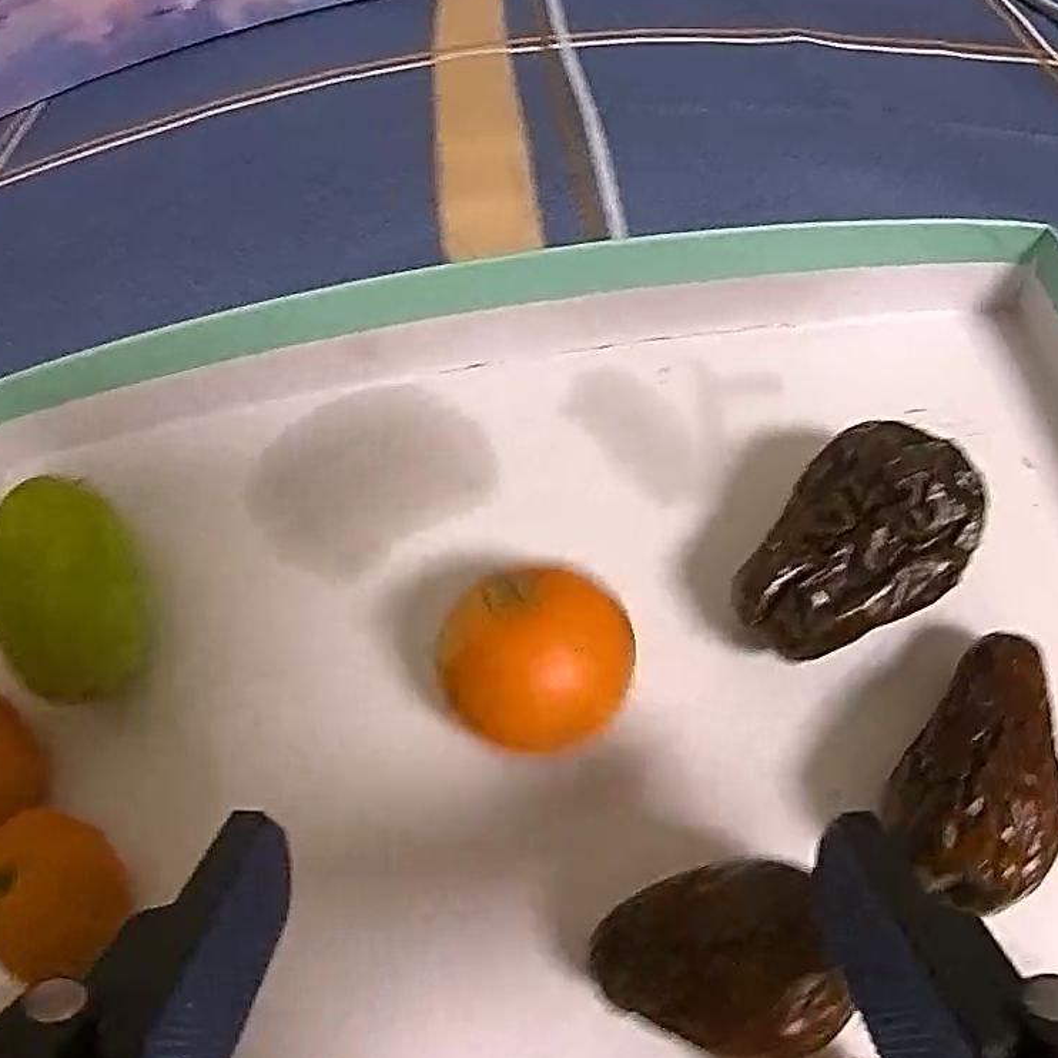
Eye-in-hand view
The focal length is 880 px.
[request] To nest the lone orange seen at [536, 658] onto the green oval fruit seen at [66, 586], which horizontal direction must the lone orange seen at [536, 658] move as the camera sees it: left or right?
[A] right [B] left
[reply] B
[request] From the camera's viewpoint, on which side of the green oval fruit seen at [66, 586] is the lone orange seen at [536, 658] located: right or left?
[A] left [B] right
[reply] B
